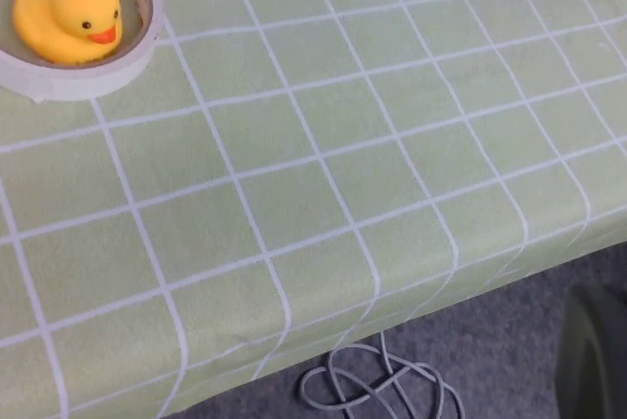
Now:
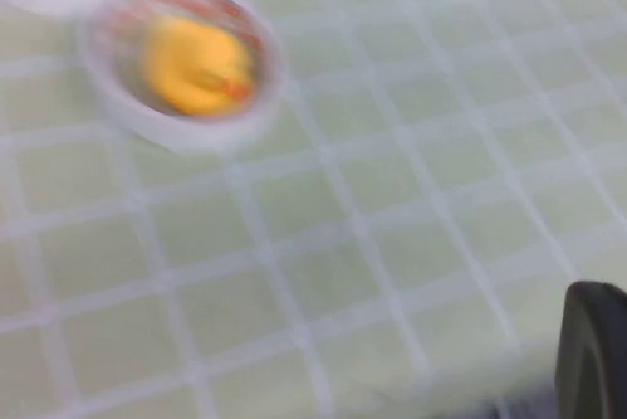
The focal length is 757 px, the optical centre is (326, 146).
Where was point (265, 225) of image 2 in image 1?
[133, 176]
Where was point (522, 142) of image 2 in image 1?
[405, 97]
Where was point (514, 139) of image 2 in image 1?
[397, 93]
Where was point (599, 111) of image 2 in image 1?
[485, 67]
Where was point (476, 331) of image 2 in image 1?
[342, 281]
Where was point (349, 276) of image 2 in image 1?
[218, 226]
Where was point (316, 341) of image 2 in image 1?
[177, 290]
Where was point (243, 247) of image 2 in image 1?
[108, 197]
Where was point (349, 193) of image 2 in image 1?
[224, 144]
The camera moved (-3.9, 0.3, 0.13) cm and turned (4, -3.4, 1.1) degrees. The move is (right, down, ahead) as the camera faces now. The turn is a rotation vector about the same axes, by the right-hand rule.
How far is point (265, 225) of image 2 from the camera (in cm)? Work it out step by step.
Match in image 1: (133, 176)
Lens distortion: small
With the camera's turn undone = (133, 176) rotated by (-4, 3.4, -1.1) degrees = (180, 232)
Shift in x = 180 - 265 = -85 px
Pixels from centre = 180 - 326 = -146 px
Depth = (focal length * move right - pixels from centre * move ahead) / shift = (757 * (-3.9) - (-146) * 0.13) / (-85) = (-2952.3 - (-18.98)) / (-85) = -2933.32 / (-85) = 34.5 cm
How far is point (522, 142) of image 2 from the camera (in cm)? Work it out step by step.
Match in image 1: (405, 97)
Lens distortion: small
With the camera's turn undone = (405, 97) rotated by (-4, 3.4, -1.1) degrees = (450, 148)
Shift in x = 450 - 522 = -72 px
Pixels from centre = 450 - 326 = 124 px
Depth = (focal length * move right - pixels from centre * move ahead) / shift = (757 * (-3.9) - 124 * 0.13) / (-72) = (-2952.3 - 16.12) / (-72) = -2968.42 / (-72) = 41.2 cm
